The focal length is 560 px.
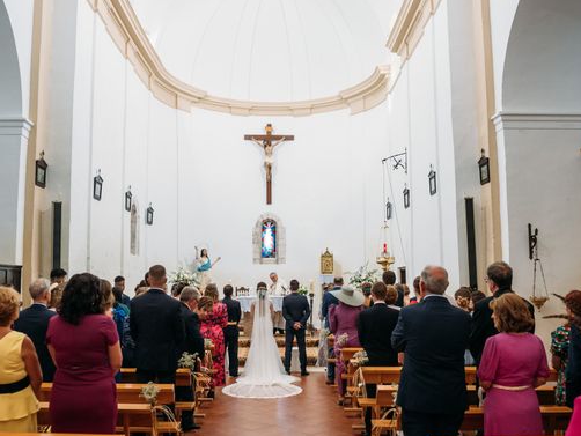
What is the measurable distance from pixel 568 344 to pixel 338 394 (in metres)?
4.29

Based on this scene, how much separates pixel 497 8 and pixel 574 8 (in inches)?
41.4

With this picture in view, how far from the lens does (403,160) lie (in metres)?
13.1

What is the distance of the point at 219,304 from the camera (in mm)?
8365

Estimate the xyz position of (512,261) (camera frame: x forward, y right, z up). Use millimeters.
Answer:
(7751, 2972, -596)

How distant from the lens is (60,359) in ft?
11.2

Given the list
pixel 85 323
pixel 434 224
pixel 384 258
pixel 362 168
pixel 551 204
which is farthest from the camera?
pixel 362 168

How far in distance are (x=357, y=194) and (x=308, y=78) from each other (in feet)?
13.1

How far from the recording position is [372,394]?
632 cm

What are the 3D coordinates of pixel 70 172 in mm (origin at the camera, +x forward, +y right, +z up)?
(8481, -3369, 690)

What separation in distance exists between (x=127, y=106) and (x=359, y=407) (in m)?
8.37

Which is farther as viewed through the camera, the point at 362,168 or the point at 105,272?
the point at 362,168

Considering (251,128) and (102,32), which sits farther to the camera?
(251,128)

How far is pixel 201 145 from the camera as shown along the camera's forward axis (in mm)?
16936

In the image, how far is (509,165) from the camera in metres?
7.97

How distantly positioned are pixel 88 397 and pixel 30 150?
567 centimetres

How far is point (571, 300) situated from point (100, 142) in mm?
8493

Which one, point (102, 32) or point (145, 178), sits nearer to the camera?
point (102, 32)

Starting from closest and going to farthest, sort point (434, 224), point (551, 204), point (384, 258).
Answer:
point (551, 204) → point (434, 224) → point (384, 258)

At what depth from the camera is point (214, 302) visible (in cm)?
828

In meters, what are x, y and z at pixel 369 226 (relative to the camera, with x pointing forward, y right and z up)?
(15.96, 2.21, -0.23)

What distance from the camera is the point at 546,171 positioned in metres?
8.01

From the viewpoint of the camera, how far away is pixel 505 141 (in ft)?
26.3
